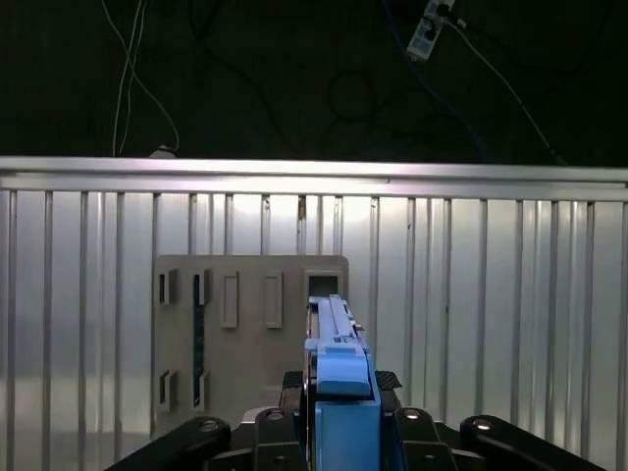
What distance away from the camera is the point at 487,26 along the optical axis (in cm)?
123.6

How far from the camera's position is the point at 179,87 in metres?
1.241

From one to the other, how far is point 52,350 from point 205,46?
1102 mm

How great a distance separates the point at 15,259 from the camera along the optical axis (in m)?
0.425

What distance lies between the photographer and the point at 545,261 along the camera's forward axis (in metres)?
0.423

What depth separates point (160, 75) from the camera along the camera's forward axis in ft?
4.075

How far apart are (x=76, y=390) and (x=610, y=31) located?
168.7cm

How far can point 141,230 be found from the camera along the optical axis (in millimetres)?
424

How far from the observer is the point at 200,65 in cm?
123.9

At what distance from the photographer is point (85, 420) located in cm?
42.7

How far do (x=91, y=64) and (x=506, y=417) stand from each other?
145.5cm

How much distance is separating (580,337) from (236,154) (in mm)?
1048

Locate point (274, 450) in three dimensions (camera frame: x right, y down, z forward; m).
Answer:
(-0.009, 0.051, 0.093)

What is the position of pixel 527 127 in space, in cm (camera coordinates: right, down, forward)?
(69.3, -36.2, 124.1)

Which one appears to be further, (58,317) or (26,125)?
(26,125)

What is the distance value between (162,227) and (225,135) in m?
0.882

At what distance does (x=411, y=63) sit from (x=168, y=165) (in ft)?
3.470

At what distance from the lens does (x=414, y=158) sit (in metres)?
1.243

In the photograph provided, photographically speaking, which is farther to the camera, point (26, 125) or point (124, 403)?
point (26, 125)

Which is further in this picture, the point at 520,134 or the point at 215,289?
the point at 520,134

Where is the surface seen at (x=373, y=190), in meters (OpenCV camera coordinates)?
(0.067, -0.053, 0.424)
